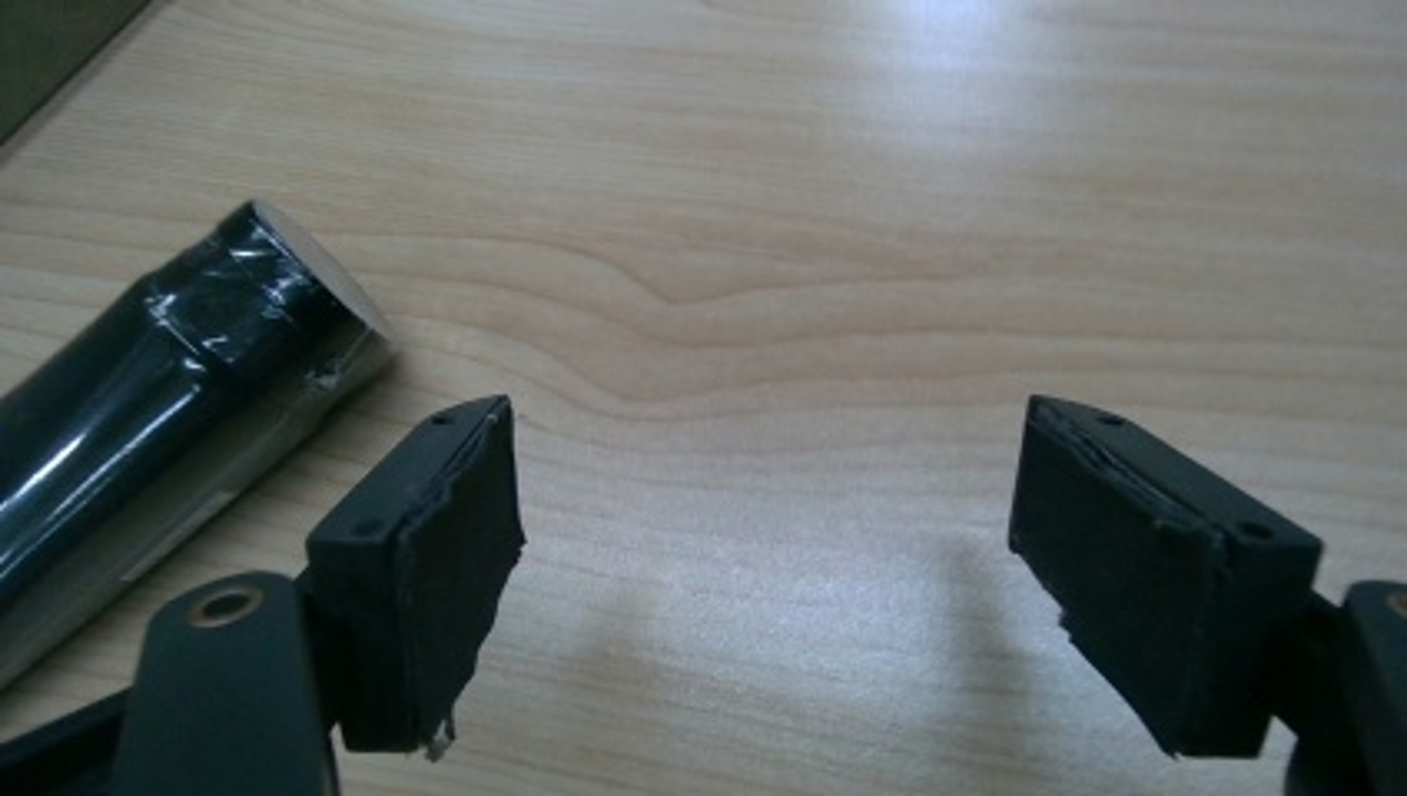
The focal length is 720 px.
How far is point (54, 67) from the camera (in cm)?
23.5
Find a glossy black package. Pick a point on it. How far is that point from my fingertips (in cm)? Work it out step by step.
Where the fingertips would meet: pixel (759, 439), depth ≈ 11.2 cm
Glossy black package: pixel (194, 386), depth ≈ 12.6 cm
Forward = object depth − fingertip depth = 12.6 − 11.2 = 1.4 cm
Right of the fingertips ≈ -9.8 cm
Down from the fingertips ≈ -0.8 cm
Total distance = √(forward² + right² + down²) = √(1.4² + (-9.8)² + (-0.8)²) = 9.9 cm
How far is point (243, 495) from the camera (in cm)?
14.6
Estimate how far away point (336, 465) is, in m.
0.147
